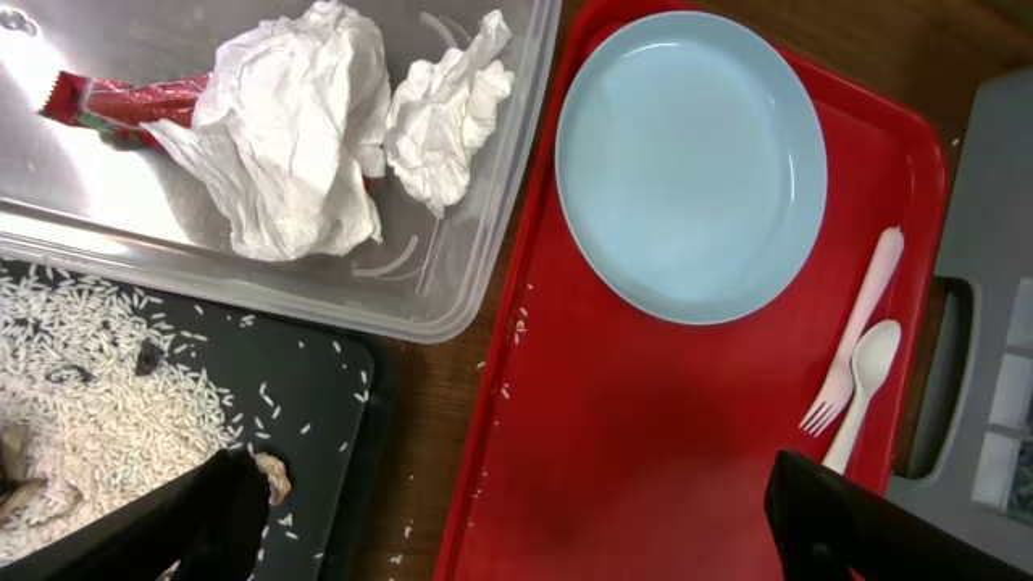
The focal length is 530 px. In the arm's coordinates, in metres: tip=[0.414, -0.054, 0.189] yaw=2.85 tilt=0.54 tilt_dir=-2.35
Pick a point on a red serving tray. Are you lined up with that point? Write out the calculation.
Red serving tray: at (639, 412)
Spot straight below the gripper: (418, 359)
Gap right in the picture ≈ 0.134 m
Gap up in the picture ≈ -0.036 m
Picture right, in the arm's axes = (cos(yaw), sin(yaw)) = (cos(2.85), sin(2.85)) = (-0.958, 0.287)
Picture up, in the arm's axes = (-sin(yaw), cos(yaw)) = (-0.287, -0.958)
Move = gap right × picture right + gap up × picture up = 0.134 × (-0.958, 0.287) + (-0.036) × (-0.287, -0.958) = (-0.118, 0.073) m
Target = tip + move = (0.414, -0.054) + (-0.118, 0.073) = (0.296, 0.019) m
Length of the move = √((-0.118)² + 0.073²) = 0.139 m
Lined up (within 0.02 m)? 0.139 ≥ 0.02, so no
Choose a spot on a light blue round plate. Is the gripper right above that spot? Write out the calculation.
Light blue round plate: at (694, 178)
Spot straight below the gripper: (418, 359)
Gap right in the picture ≈ 0.169 m
Gap up in the picture ≈ 0.110 m
Picture right, in the arm's axes = (cos(yaw), sin(yaw)) = (cos(2.85), sin(2.85)) = (-0.958, 0.287)
Picture up, in the arm's axes = (-sin(yaw), cos(yaw)) = (-0.287, -0.958)
Move = gap right × picture right + gap up × picture up = 0.169 × (-0.958, 0.287) + 0.110 × (-0.287, -0.958) = (-0.193, -0.057) m
Target = tip + move = (0.414, -0.054) + (-0.193, -0.057) = (0.221, -0.111) m
Length of the move = √((-0.193)² + (-0.057)²) = 0.201 m
Lined up (within 0.02 m)? 0.201 ≥ 0.02, so no
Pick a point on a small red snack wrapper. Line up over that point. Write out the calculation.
Small red snack wrapper: at (105, 105)
Spot straight below the gripper: (418, 359)
Gap right in the picture ≈ -0.138 m
Gap up in the picture ≈ 0.115 m
Picture right, in the arm's axes = (cos(yaw), sin(yaw)) = (cos(2.85), sin(2.85)) = (-0.958, 0.287)
Picture up, in the arm's axes = (-sin(yaw), cos(yaw)) = (-0.287, -0.958)
Move = gap right × picture right + gap up × picture up = -0.138 × (-0.958, 0.287) + 0.115 × (-0.287, -0.958) = (0.099, -0.150) m
Target = tip + move = (0.414, -0.054) + (0.099, -0.150) = (0.513, -0.204) m
Length of the move = √(0.099² + (-0.150)²) = 0.180 m
Lined up before the move (within 0.02 m)? 0.180 ≥ 0.02, so no
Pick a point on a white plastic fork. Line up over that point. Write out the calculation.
White plastic fork: at (836, 388)
Spot straight below the gripper: (418, 359)
Gap right in the picture ≈ 0.277 m
Gap up in the picture ≈ -0.025 m
Picture right, in the arm's axes = (cos(yaw), sin(yaw)) = (cos(2.85), sin(2.85)) = (-0.958, 0.287)
Picture up, in the arm's axes = (-sin(yaw), cos(yaw)) = (-0.287, -0.958)
Move = gap right × picture right + gap up × picture up = 0.277 × (-0.958, 0.287) + (-0.025) × (-0.287, -0.958) = (-0.258, 0.103) m
Target = tip + move = (0.414, -0.054) + (-0.258, 0.103) = (0.156, 0.049) m
Length of the move = √((-0.258)² + 0.103²) = 0.278 m
Lined up before the move (within 0.02 m)? 0.278 ≥ 0.02, so no
